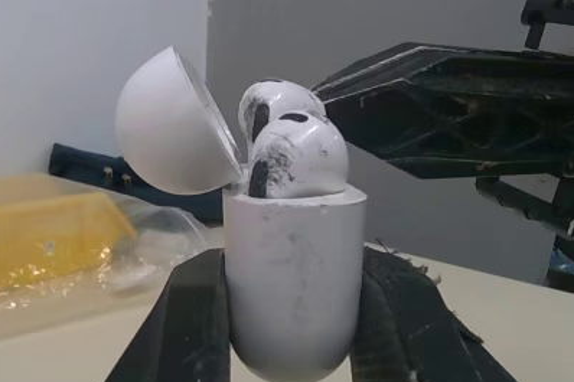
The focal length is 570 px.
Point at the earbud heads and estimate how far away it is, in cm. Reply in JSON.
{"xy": [286, 131], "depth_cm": 7.9}
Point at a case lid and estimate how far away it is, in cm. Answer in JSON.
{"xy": [175, 123], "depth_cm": 8.3}
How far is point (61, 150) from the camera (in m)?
0.718
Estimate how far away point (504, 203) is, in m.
0.153
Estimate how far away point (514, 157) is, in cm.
12.8
